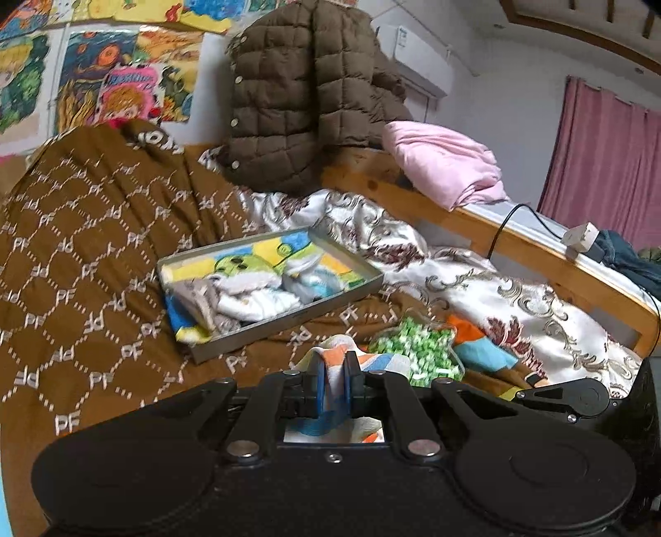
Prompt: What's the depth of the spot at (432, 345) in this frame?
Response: Around 41.8cm.

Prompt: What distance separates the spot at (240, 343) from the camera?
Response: Around 41.5cm.

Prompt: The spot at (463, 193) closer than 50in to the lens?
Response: Yes.

